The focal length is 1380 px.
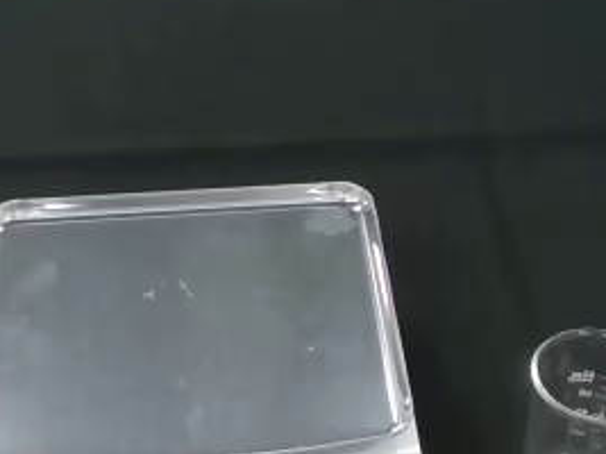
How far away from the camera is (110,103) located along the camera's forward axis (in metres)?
0.833

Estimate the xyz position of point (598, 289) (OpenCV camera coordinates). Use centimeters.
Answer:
(15.0, 3.2, 71.5)

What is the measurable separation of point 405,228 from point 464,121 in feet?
0.343

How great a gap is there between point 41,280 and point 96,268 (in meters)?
0.025

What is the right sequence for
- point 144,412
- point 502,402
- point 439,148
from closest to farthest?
point 144,412 → point 502,402 → point 439,148

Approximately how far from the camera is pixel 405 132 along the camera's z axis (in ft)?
2.666

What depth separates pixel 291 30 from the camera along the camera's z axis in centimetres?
89.3

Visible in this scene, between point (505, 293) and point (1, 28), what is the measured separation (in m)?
0.385

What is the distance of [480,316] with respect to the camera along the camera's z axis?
0.700 m

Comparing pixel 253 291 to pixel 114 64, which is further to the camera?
pixel 114 64

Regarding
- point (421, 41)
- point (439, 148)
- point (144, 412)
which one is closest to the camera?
point (144, 412)

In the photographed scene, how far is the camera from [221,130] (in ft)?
2.667

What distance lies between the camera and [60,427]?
0.558 metres

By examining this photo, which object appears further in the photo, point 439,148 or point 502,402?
point 439,148

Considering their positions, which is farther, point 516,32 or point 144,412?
point 516,32

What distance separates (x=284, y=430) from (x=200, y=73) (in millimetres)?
350

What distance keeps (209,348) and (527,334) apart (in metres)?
0.182

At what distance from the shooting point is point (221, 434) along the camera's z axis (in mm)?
559

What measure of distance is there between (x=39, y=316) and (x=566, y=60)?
41.3cm

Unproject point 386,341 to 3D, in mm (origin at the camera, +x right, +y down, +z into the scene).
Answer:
(35, 49, 588)

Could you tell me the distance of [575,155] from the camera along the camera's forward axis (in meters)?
0.798

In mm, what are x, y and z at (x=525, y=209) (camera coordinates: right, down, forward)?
(121, -9, 762)

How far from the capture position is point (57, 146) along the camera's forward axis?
2.628 ft
